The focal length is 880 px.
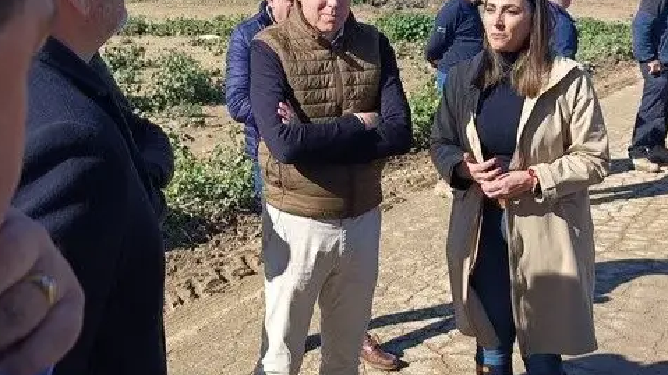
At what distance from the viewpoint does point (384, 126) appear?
364 cm

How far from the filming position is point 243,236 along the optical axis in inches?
280

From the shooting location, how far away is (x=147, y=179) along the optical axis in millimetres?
2309

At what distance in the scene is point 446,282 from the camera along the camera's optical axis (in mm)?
6278

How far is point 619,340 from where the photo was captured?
545 centimetres

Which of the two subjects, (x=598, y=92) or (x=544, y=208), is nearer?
(x=544, y=208)

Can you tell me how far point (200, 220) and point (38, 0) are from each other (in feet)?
21.5

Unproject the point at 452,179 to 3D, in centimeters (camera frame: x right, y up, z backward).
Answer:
(51, 4, -379)

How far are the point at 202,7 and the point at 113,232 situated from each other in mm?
29851

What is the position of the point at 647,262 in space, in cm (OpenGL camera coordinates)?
(238, -57, -676)

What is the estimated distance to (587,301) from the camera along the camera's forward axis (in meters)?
3.69

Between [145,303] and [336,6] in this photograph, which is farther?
[336,6]

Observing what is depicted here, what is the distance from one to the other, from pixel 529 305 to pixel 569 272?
216 mm

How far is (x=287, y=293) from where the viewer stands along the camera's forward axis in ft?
11.7

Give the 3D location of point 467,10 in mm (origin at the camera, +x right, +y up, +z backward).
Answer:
(1217, 1615, -8010)

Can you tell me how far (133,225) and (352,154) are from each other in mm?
1821

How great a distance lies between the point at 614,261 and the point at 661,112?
346 cm

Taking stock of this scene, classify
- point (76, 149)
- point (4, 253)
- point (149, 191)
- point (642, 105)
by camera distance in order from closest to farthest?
1. point (4, 253)
2. point (76, 149)
3. point (149, 191)
4. point (642, 105)

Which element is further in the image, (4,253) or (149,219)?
(149,219)

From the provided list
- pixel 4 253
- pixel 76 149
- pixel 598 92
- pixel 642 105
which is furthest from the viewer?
pixel 598 92

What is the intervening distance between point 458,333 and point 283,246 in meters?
2.18

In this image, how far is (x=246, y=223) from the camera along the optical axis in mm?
7395

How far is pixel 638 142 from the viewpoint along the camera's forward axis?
9.79 m
